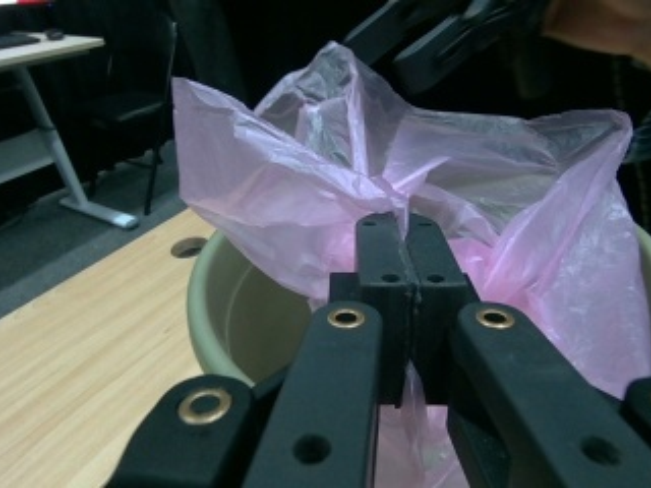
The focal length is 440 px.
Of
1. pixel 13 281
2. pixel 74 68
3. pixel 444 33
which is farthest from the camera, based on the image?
pixel 74 68

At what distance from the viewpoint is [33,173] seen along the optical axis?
2.059m

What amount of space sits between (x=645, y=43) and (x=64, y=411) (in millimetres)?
526

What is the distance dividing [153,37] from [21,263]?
3.638 feet

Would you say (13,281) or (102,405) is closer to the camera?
(102,405)

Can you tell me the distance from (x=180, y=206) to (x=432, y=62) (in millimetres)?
1903

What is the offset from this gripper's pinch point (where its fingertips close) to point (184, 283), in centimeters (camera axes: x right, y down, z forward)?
(-18.1, 3.9, 41.5)

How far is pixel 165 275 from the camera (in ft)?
1.791

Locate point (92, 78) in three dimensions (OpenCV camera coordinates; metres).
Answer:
(-1.057, -0.756, 2.088)

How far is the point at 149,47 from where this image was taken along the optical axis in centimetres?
207.4

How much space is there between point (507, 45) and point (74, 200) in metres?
2.174

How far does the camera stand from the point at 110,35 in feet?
6.860

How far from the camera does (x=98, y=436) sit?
0.369 metres

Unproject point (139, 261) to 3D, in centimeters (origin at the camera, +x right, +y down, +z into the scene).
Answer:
(-23.4, 2.2, 57.5)

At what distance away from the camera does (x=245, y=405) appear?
0.195ft

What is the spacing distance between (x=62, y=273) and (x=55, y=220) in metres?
0.446

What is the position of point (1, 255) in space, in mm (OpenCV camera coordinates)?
(-1285, 45, 1844)

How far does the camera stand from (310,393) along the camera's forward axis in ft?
0.191

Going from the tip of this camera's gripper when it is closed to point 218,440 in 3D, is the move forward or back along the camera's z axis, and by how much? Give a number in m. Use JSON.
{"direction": "back", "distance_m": 0.059}

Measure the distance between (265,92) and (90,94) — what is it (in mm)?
1047

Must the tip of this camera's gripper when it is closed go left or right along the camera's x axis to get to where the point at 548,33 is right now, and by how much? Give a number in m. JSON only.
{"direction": "right", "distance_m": 0.132}

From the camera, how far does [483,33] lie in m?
0.262

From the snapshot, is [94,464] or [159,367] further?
[159,367]

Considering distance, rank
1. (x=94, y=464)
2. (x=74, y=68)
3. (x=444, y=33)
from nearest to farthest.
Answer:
1. (x=444, y=33)
2. (x=94, y=464)
3. (x=74, y=68)

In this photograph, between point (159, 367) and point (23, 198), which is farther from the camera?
point (23, 198)

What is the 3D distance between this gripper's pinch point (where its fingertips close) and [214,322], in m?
0.106

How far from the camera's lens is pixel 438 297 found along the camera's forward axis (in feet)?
0.268
